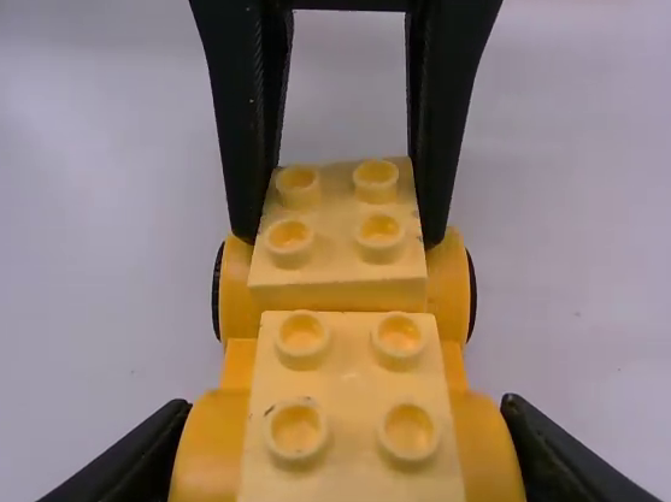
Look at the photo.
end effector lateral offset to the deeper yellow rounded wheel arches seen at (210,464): 20 mm to the left
